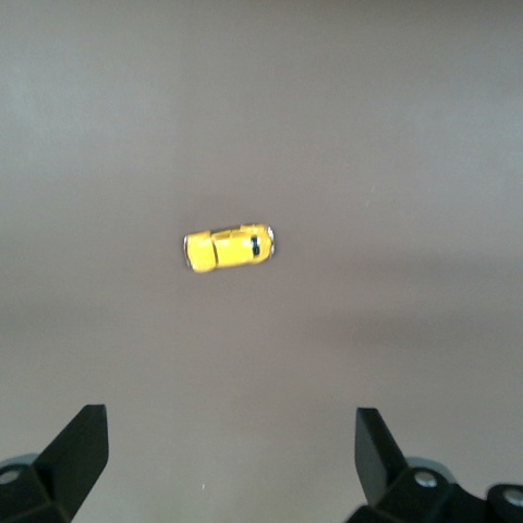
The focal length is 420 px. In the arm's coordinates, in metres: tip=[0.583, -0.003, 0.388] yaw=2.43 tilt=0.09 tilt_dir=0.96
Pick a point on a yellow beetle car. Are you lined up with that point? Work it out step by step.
Yellow beetle car: pixel (246, 244)
Where the gripper would land: (248, 253)
Error right in the picture ~ -0.002 m
Error up in the picture ~ 0.011 m
Picture right, in the arm's axes = (cos(yaw), sin(yaw)) = (cos(2.43), sin(2.43)) = (-0.757, 0.653)
Picture up, in the arm's axes = (-sin(yaw), cos(yaw)) = (-0.653, -0.757)
Move = error right * picture right + error up * picture up = -0.002 * (-0.757, 0.653) + 0.011 * (-0.653, -0.757) = (-0.006, -0.010) m
New position = tip + move = (0.583, -0.003) + (-0.006, -0.010) = (0.577, -0.013) m
Length of the move = sqrt((-0.006)**2 + (-0.010)**2) = 0.012 m
Lined up (within 0.02 m)? 0.012 < 0.02, so yes
